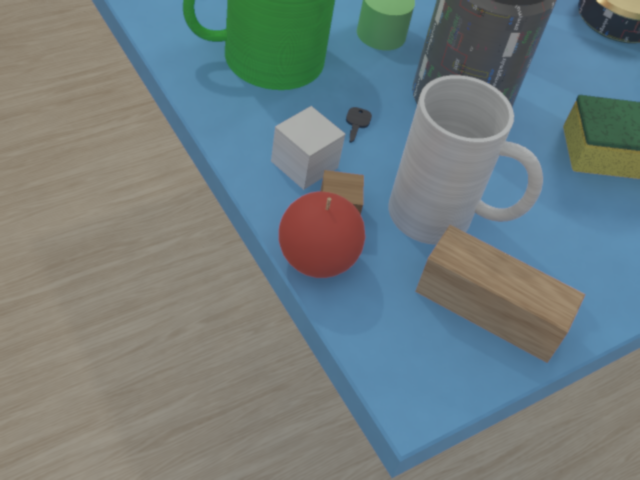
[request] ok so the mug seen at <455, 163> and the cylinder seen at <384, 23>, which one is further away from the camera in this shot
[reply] The cylinder
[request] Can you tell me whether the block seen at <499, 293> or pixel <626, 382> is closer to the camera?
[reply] The block seen at <499, 293>
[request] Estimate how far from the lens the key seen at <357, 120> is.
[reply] 27.8 in
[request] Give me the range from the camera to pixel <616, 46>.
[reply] 32.4 in
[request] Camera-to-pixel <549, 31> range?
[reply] 32.5 in
